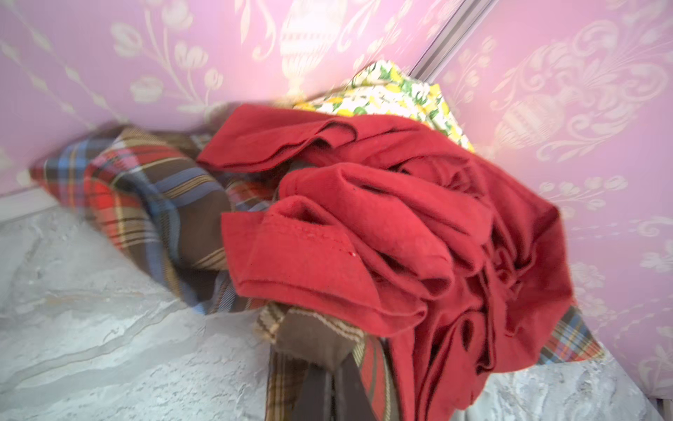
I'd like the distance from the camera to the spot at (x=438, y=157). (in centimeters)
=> roughly 18.7 centimeters
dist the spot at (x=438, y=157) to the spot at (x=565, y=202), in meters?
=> roughly 0.413 meters
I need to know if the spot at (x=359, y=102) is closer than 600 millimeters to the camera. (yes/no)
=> yes
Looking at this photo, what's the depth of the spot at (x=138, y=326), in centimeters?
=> roughly 17.5 centimeters
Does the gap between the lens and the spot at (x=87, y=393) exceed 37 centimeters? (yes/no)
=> no
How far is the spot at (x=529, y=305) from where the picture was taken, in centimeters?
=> roughly 25.1 centimeters
